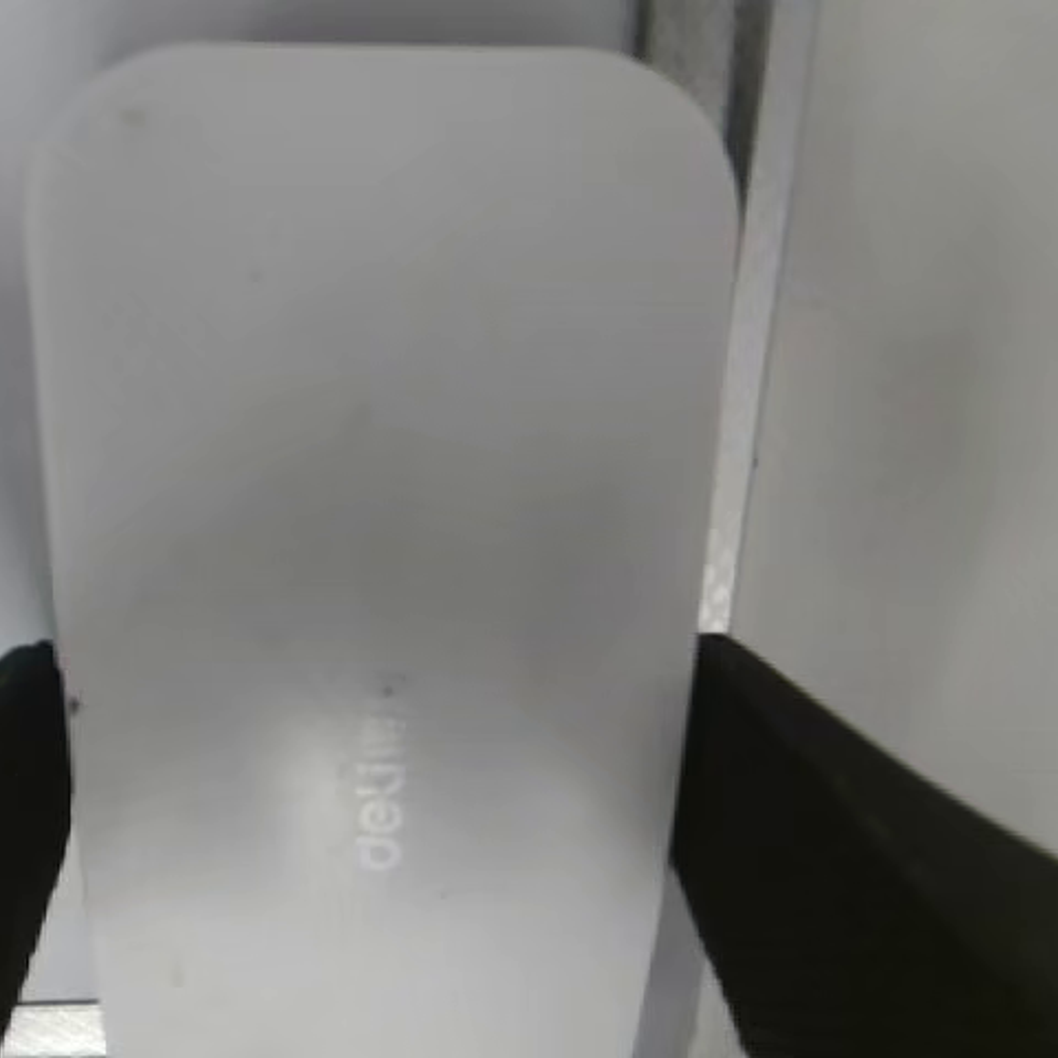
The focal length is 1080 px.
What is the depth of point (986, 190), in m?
0.14
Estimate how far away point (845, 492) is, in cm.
15.4
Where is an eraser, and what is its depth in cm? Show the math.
Pixel: (371, 508)
Edges: (54, 552), (702, 552)
Apparent size = 702 - 54 = 648 px
Real size ≈ 6.3 cm
Depth = focal length · real size / apparent size = 1080 · 6.3 / 648 = 10.5 cm
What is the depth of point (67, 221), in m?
0.09
